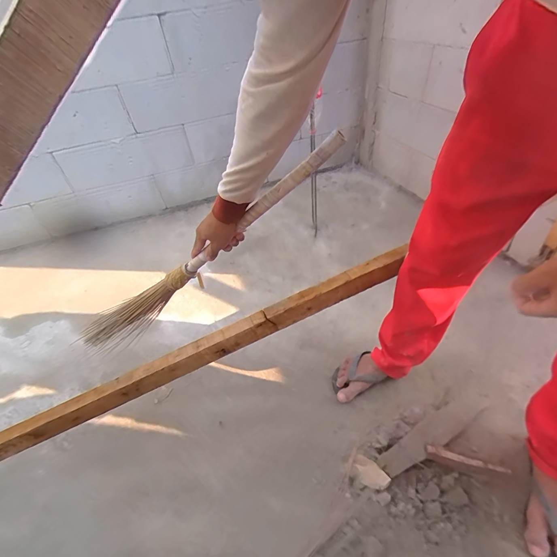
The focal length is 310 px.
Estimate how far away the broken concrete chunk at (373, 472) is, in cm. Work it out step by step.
Edges: (352, 464), (389, 484)
Actual span ≈ 9.7 cm
Span in the image = sqrt((389 - 352)^2 + (484 - 464)^2) = 42 px
Depth = focal length * actual span / span in the image = 310 * 9.7 / 42 = 71.6 cm
